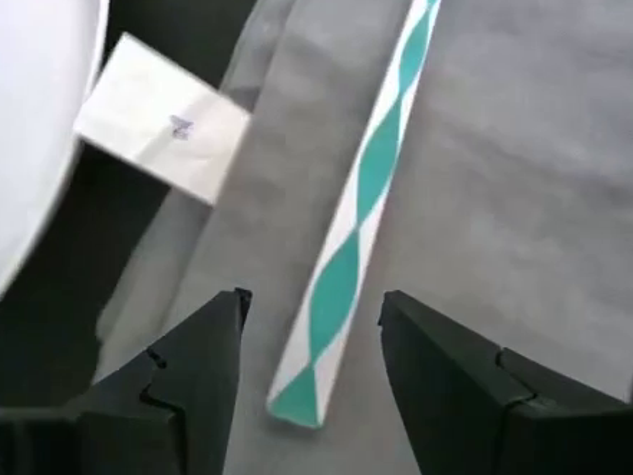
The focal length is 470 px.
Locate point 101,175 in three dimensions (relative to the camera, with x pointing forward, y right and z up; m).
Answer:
(0.131, -0.062, 0.018)

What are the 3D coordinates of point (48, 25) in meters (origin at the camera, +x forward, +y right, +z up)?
(0.127, -0.077, 0.061)

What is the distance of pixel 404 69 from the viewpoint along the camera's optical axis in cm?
12.6

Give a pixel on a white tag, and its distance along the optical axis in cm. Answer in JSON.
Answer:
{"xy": [162, 116], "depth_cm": 10.8}

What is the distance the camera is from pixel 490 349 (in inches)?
3.03

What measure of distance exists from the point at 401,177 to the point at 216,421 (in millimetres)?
77

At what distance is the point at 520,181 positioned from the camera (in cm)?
12.7

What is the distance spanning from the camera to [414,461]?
0.12 metres

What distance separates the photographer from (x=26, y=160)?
12.5 cm

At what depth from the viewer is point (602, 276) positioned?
12.5 cm

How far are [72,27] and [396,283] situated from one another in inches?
4.50

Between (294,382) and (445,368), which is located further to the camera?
(294,382)

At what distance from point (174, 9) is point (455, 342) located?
120 mm

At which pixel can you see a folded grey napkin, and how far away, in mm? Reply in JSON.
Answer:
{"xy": [510, 168], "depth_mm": 127}

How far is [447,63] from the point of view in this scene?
0.13 meters

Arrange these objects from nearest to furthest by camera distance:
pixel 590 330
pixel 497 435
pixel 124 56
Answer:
pixel 497 435 < pixel 124 56 < pixel 590 330

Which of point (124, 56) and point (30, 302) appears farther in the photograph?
point (30, 302)

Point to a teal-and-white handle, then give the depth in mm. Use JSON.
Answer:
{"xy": [359, 195], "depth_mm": 121}

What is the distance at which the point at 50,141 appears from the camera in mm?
125
